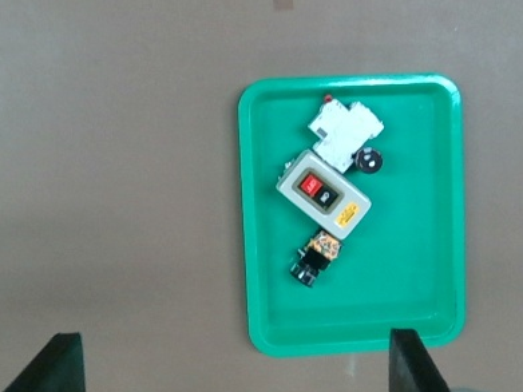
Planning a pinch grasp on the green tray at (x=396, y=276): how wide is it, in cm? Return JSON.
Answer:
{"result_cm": 26.5}
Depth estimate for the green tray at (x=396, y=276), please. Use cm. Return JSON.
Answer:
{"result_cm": 64.6}
